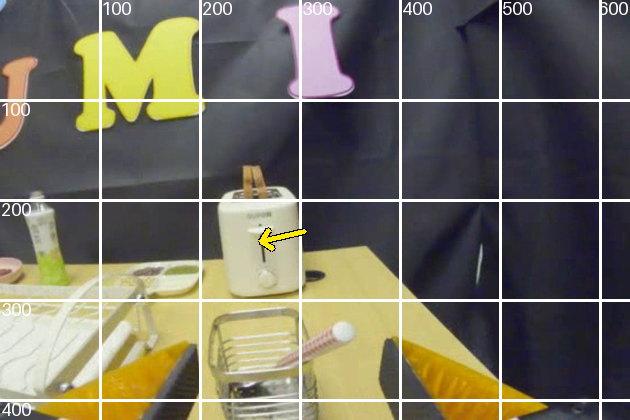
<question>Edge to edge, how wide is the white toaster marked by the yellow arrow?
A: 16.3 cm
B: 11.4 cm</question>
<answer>B</answer>
